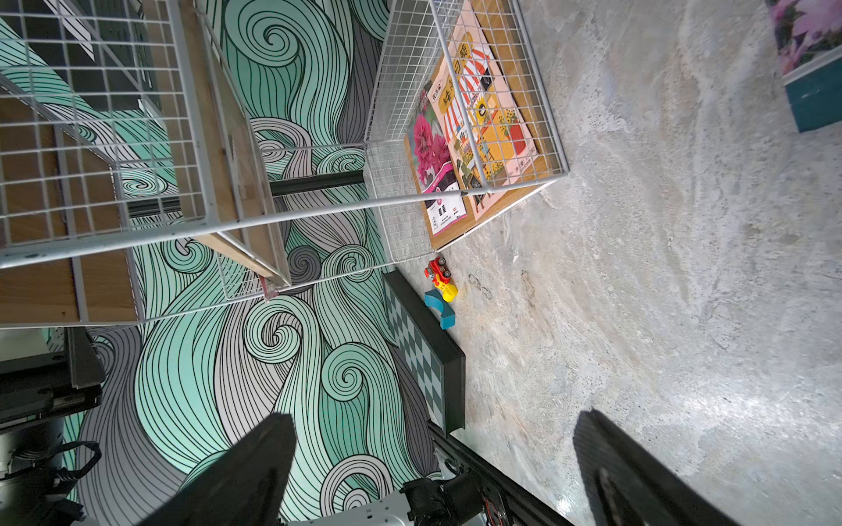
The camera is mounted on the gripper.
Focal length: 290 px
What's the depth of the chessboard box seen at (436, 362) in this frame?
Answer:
0.525 metres
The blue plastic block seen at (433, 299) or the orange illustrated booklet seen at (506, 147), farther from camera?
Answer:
the blue plastic block
